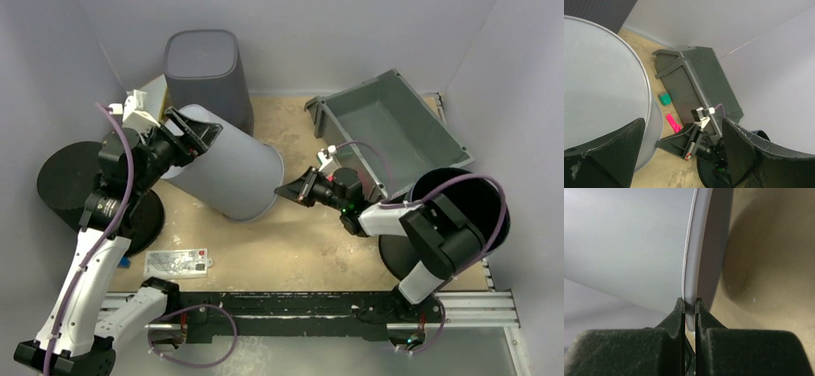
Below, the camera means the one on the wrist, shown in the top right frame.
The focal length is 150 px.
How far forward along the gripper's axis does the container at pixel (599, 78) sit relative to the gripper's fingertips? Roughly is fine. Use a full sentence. Along the tool axis, the container at pixel (599, 78) sits beyond the tool tip by 7 cm.
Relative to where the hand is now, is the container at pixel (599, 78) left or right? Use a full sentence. Compared with the jaws, the container at pixel (599, 78) is off to the left.
